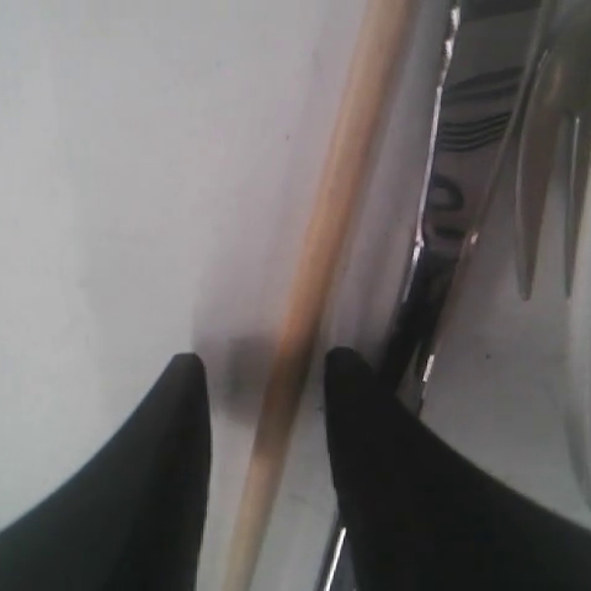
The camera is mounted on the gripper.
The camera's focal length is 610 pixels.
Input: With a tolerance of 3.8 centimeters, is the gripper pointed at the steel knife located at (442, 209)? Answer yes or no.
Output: no
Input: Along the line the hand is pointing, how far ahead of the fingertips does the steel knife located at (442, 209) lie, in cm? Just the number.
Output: 1.1
